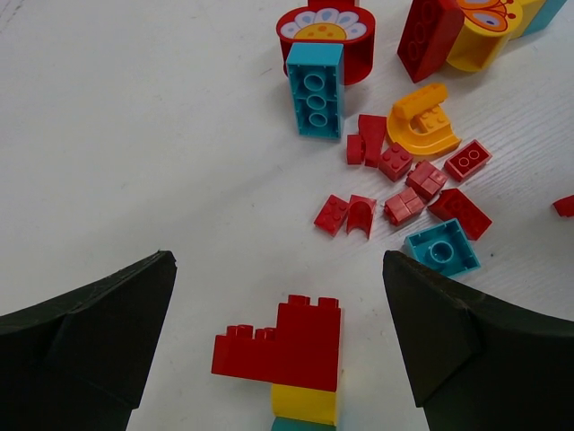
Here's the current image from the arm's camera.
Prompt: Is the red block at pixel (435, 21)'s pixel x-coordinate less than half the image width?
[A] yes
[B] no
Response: [B]

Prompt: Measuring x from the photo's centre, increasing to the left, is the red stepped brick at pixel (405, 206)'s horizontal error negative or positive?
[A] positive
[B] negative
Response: [B]

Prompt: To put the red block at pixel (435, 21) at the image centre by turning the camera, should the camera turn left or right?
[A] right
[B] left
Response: [A]

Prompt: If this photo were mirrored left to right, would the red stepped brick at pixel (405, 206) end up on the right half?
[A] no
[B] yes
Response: [A]

